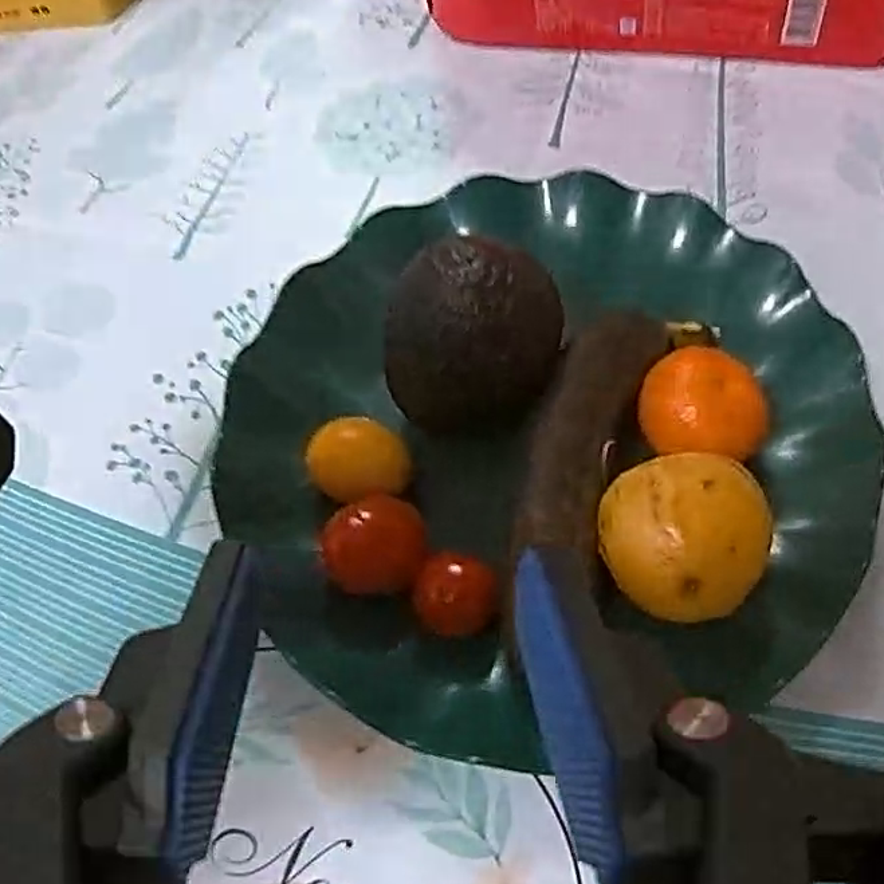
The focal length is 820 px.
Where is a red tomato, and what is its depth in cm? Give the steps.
Location: (380, 537)
Endpoints: (322, 551), (425, 538)
Span in pixels = sqrt((425 - 322)**2 + (551 - 538)**2) = 104 px
Real span ~ 3.4 cm
Depth = focal length * real span / span in pixels = 820 * 3.4 / 104 = 26.8 cm
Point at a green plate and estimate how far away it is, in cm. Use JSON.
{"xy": [619, 246], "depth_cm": 32.8}
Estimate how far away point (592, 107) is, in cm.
40.5
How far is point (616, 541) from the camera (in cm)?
23.2
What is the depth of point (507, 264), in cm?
26.8
